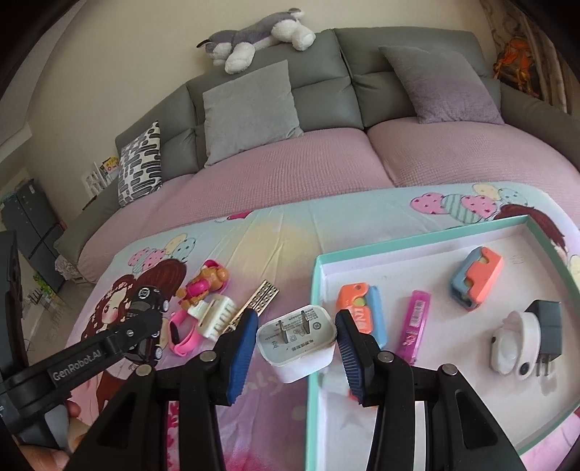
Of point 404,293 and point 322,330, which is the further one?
point 404,293

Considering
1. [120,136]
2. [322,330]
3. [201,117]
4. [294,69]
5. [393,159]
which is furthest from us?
[120,136]

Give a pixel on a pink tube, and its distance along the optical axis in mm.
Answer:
[415,326], 163 mm

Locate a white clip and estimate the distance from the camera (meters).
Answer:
[214,315], 0.224 meters

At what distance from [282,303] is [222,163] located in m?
0.68

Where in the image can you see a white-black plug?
(526, 337)

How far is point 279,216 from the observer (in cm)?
36.9

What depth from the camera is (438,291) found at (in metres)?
0.19

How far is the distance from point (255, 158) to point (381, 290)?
59.1 centimetres

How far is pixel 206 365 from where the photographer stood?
0.226ft

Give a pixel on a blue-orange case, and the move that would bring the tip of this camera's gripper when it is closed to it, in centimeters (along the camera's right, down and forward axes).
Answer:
(475, 277), offset (17.0, -1.6, 2.9)

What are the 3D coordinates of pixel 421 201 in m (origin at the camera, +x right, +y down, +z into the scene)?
(0.189, -0.080, 0.287)

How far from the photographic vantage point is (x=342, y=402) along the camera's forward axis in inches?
5.89

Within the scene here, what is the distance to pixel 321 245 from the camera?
28.6 cm

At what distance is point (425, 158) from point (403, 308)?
38.4 cm

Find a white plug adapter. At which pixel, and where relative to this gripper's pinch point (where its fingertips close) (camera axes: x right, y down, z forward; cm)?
(295, 342), offset (0.0, 0.6, -2.5)

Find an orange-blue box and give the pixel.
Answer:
[359, 315]

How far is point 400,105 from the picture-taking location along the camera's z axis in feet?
2.09

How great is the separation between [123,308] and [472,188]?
0.65 meters

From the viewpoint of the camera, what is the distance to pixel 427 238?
207 mm

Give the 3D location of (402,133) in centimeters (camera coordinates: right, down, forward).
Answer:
(32.4, -36.7, 53.7)

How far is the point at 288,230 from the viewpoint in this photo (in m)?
0.33
